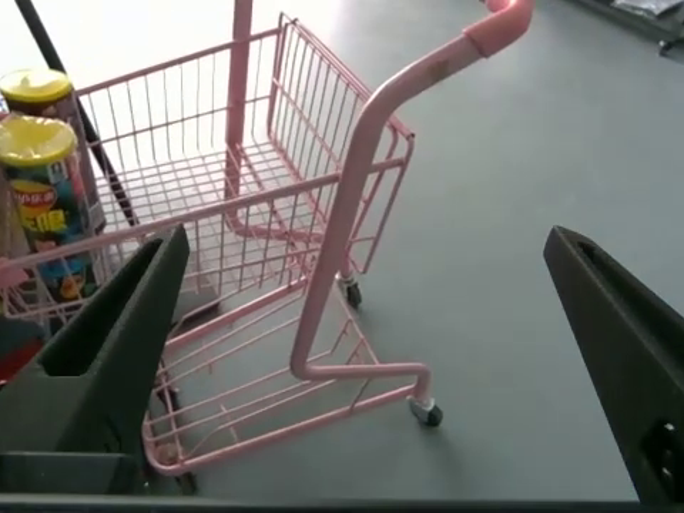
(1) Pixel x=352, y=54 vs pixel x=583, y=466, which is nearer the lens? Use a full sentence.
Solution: Looking at pixel x=352, y=54 and pixel x=583, y=466, the camera sits closer to pixel x=583, y=466.
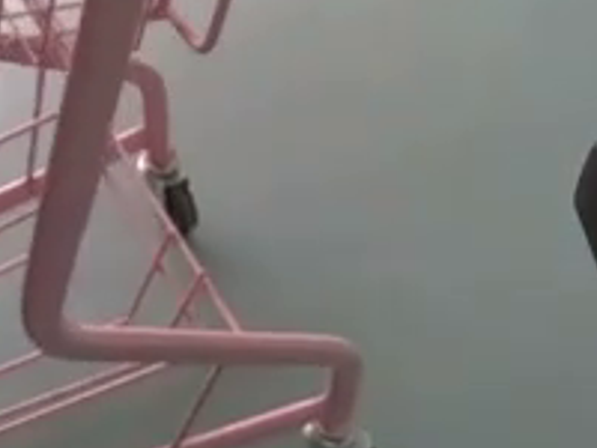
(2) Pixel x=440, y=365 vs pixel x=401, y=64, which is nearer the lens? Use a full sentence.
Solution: Looking at pixel x=440, y=365 and pixel x=401, y=64, the camera sits closer to pixel x=440, y=365.
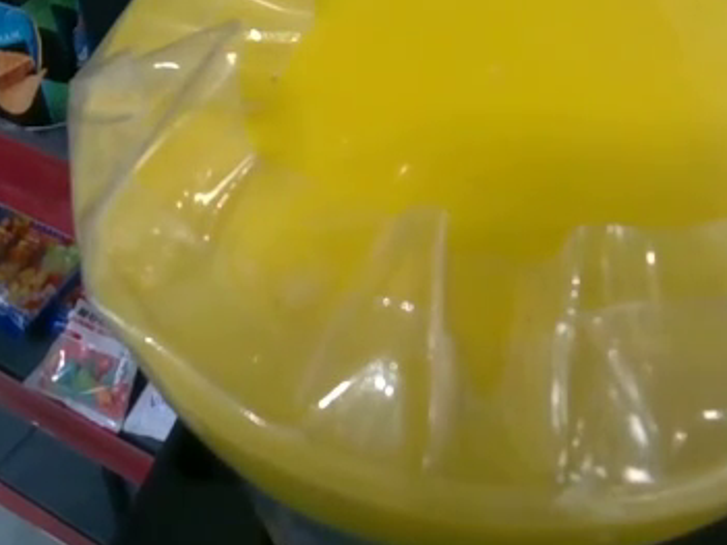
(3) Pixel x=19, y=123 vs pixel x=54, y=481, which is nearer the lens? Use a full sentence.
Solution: Looking at pixel x=19, y=123 and pixel x=54, y=481, the camera sits closer to pixel x=19, y=123.
